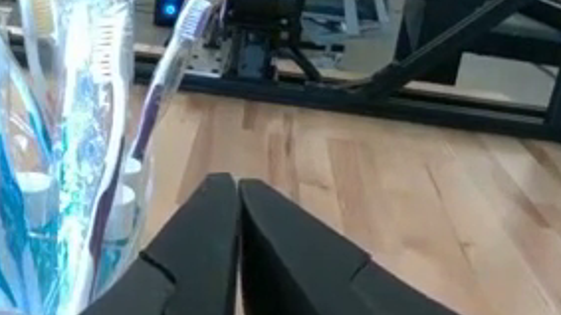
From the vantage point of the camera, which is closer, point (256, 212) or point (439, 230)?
point (256, 212)

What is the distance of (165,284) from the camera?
2.74 inches

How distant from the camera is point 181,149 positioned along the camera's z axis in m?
0.47

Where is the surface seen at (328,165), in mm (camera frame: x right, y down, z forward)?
(33, 5, 478)

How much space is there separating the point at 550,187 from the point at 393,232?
0.14 m

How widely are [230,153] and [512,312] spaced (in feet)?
0.68

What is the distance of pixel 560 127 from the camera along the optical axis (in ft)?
2.05

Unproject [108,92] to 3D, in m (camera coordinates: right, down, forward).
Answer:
(-0.073, -0.028, 0.266)

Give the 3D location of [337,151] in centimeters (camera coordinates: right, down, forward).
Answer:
(4.1, -0.5, 49.8)

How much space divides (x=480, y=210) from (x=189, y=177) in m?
0.19

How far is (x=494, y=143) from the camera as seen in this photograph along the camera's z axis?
1.807ft

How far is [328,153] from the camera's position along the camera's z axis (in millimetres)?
493

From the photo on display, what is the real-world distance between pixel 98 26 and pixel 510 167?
35.5 centimetres

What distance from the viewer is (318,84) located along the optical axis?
23.32 inches

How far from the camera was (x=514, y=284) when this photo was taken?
1.276 ft

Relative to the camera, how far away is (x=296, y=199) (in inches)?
17.06

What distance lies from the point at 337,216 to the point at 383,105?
197 millimetres

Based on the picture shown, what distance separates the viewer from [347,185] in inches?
18.10
